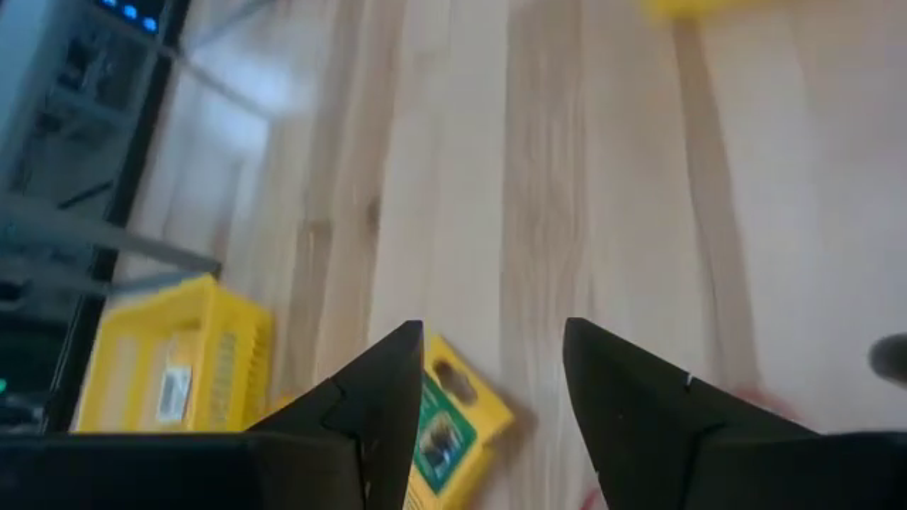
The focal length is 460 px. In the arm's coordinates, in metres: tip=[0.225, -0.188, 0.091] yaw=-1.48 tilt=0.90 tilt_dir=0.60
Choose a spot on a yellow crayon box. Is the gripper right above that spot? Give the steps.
Yellow crayon box: at (464, 415)
Spot straight below the gripper: (613, 389)
Offset right in the image ~ -0.063 m
Offset up in the image ~ -0.008 m
Image right, in the arm's axes = (cos(yaw), sin(yaw)) = (cos(-1.48), sin(-1.48)) = (0.091, -0.996)
Image up, in the arm's axes = (-sin(yaw), cos(yaw)) = (0.996, 0.091)
Move = offset right * image right + offset up * image up = -0.063 * (0.091, -0.996) + (-0.008) * (0.996, 0.091) = (-0.014, 0.062) m
Target = tip + move = (0.225, -0.188) + (-0.014, 0.062) = (0.211, -0.126) m
Length of the move = sqrt((-0.014)**2 + 0.062**2) = 0.064 m
Lined up (within 0.02 m)? 0.064 >= 0.02, so no
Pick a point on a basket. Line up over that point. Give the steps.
Basket: at (180, 359)
Spot straight below the gripper: (613, 389)
Offset right in the image ~ -0.324 m
Offset up in the image ~ 0.044 m
Image right, in the arm's axes = (cos(yaw), sin(yaw)) = (cos(-1.48), sin(-1.48)) = (0.091, -0.996)
Image up, in the arm's axes = (-sin(yaw), cos(yaw)) = (0.996, 0.091)
Move = offset right * image right + offset up * image up = -0.324 * (0.091, -0.996) + 0.044 * (0.996, 0.091) = (0.014, 0.327) m
Target = tip + move = (0.225, -0.188) + (0.014, 0.327) = (0.239, 0.139) m
Length of the move = sqrt(0.014**2 + 0.327**2) = 0.327 m
Lined up already (within 0.02 m)? 0.327 >= 0.02, so no
